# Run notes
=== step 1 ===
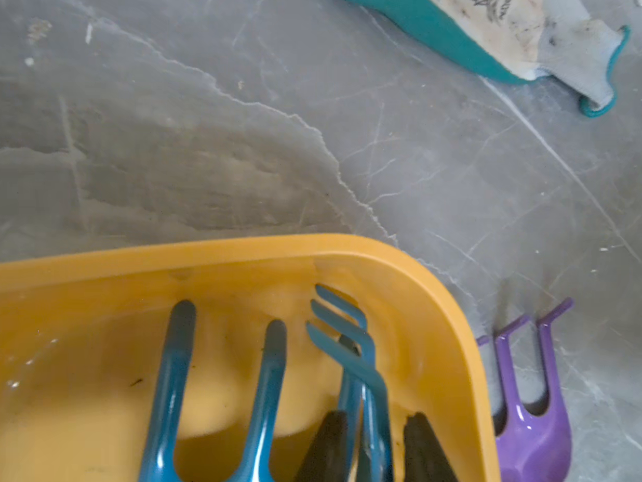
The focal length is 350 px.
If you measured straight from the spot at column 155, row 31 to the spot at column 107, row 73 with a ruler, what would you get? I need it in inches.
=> Around 1.1 inches, point to point.
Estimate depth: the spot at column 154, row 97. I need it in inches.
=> 6.2 inches, roughly.
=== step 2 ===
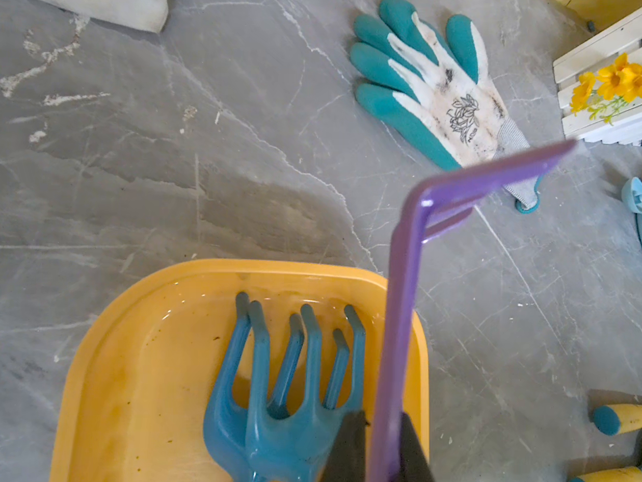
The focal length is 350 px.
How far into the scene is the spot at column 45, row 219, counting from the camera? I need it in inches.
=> It's roughly 8.1 inches from the lens.
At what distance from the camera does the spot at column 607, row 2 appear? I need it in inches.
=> Roughly 16.0 inches from the viewpoint.
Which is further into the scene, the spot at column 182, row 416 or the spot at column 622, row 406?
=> Looks like the spot at column 622, row 406.
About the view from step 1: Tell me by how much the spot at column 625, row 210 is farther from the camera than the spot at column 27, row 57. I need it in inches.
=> Just about 2.6 inches.
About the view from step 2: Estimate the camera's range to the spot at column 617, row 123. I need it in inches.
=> It's about 12.4 inches away.
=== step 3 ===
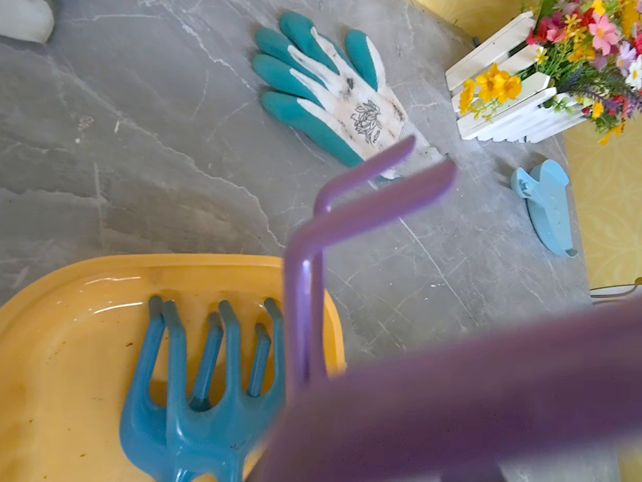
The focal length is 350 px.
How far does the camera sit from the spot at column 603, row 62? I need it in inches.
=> 12.9 inches or so.
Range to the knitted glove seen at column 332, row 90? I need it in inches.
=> Its depth is about 12.6 inches.
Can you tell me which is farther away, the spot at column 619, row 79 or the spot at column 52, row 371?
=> The spot at column 619, row 79 is farther.
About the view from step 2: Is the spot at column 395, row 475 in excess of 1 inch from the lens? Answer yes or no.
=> Yes.
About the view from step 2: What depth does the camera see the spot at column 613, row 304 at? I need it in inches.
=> About 14.2 inches.
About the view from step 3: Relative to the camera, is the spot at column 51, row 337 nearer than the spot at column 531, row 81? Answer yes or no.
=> Yes.
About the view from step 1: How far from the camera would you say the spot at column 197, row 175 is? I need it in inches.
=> 6.2 inches, roughly.
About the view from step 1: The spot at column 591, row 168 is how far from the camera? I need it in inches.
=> It's about 8.4 inches away.
